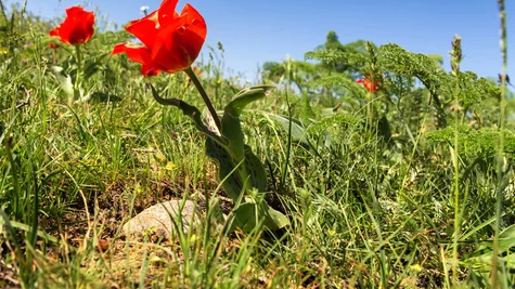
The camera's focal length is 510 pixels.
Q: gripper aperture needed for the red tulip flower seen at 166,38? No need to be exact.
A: 3 in
